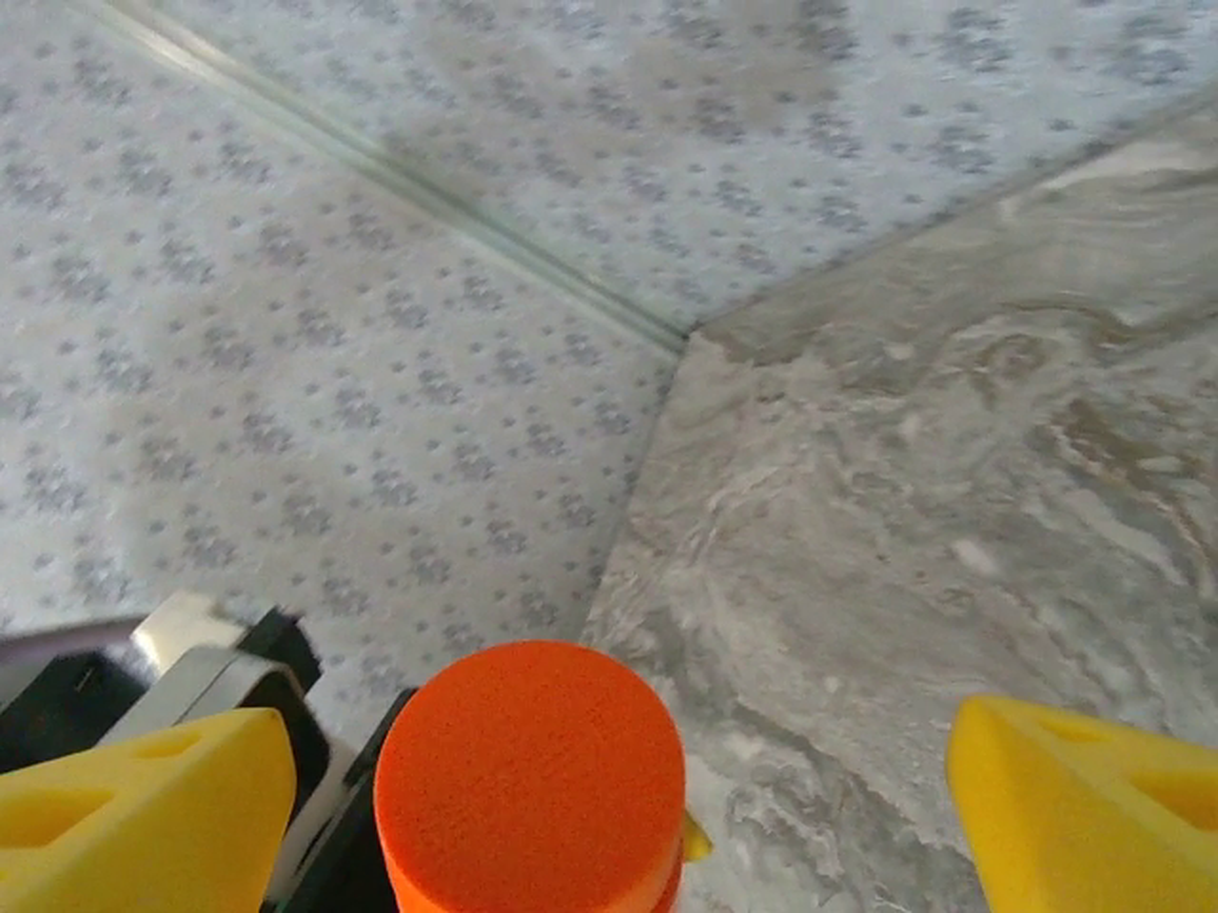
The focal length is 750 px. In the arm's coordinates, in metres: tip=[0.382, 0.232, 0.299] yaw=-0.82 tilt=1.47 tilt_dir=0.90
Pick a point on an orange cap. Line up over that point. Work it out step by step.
Orange cap: at (530, 769)
Spot straight below the gripper: right of the picture
Error right in the picture: about -0.030 m
Error up in the picture: about 0.012 m
Picture right, in the arm's axes = (cos(yaw), sin(yaw)) = (cos(-0.82), sin(-0.82)) = (0.682, -0.731)
Picture up, in the arm's axes = (-sin(yaw), cos(yaw)) = (0.731, 0.682)
Move = error right * picture right + error up * picture up = -0.030 * (0.682, -0.731) + 0.012 * (0.731, 0.682) = (-0.012, 0.030) m
New position = tip + move = (0.382, 0.232) + (-0.012, 0.030) = (0.370, 0.262) m
Length of the move = sqrt((-0.012)^2 + 0.030^2) = 0.032 m
Already lined up (within 0.02 m)? 0.032 >= 0.02, so no
